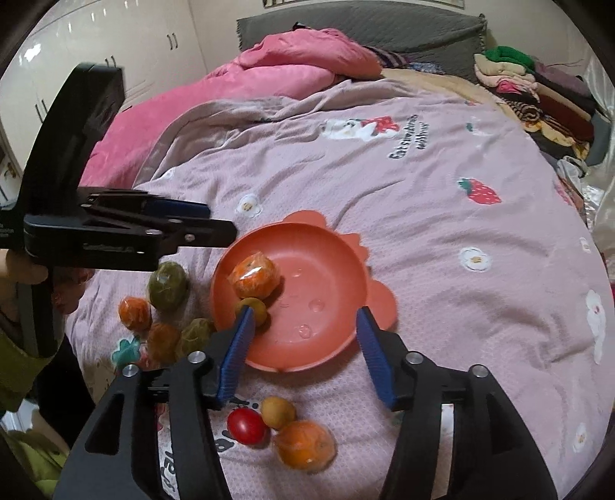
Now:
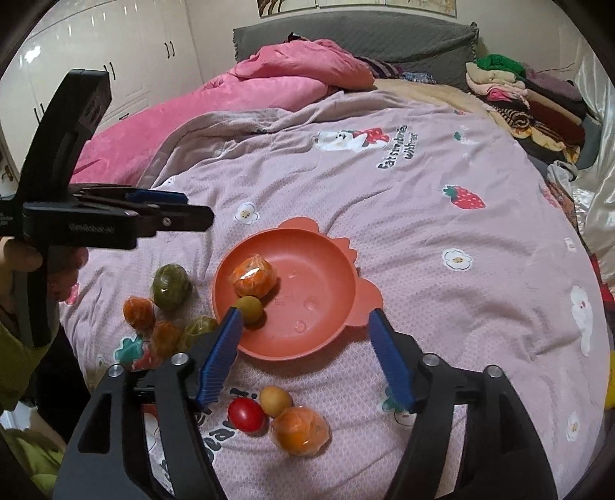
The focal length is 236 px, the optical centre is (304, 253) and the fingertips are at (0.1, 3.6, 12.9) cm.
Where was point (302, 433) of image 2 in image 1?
[306, 450]
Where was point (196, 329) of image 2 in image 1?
[194, 333]
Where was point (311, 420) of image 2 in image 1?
[315, 438]
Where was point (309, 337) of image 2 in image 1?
[315, 344]
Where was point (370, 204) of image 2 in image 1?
[382, 196]
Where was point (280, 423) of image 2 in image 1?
[283, 438]
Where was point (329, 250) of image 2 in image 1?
[337, 246]
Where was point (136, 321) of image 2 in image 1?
[133, 323]
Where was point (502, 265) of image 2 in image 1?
[521, 266]
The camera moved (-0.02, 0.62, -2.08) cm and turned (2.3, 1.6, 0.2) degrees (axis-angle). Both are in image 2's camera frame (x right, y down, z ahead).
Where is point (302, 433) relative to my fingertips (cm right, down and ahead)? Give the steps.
In image 1: (306, 450)
Lens distortion: too large to triangulate
Estimated depth ≈ 12.2 cm
Right of the camera ≈ -0.2 cm
Down from the camera ≈ 11.8 cm
From the fingertips = (right, down, depth) - fingertips = (-0.2, 11.8, 12.2) - (0.1, 3.6, 12.9) = (-0.3, 8.2, -0.7) cm
Between the fingers? no
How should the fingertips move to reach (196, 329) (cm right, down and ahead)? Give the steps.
In image 1: (194, 333)
Lens distortion: too large to triangulate
Estimated depth ≈ 18.9 cm
Right of the camera ≈ -9.7 cm
Down from the camera ≈ 6.8 cm
From the fingertips = (right, down, depth) - fingertips = (-9.7, 6.8, 18.9) - (0.1, 3.6, 12.9) = (-9.8, 3.2, 6.0) cm
Between the fingers? no
